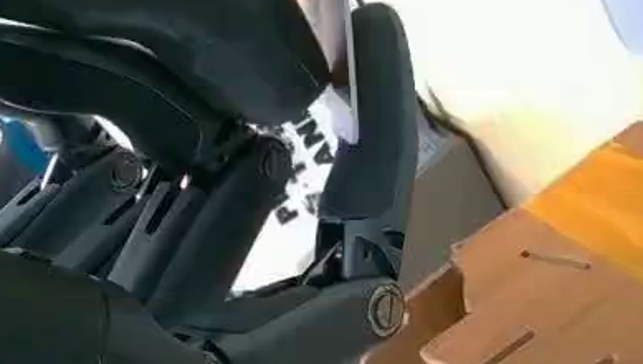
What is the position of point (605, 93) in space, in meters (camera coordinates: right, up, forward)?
(0.115, 0.036, 0.285)

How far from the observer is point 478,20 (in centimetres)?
34.8

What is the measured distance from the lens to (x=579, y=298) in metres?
0.226

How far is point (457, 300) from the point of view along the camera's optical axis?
0.262 meters

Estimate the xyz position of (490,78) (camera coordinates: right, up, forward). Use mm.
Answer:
(92, 57, 388)

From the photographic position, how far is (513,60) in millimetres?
340

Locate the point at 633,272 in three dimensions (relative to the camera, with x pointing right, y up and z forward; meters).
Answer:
(0.099, -0.028, 0.225)

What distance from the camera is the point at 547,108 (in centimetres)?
34.4

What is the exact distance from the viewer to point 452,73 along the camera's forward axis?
44.0cm

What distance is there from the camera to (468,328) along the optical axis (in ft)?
0.766

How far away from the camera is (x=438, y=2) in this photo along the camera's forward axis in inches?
15.04

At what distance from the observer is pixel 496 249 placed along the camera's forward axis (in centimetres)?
25.5
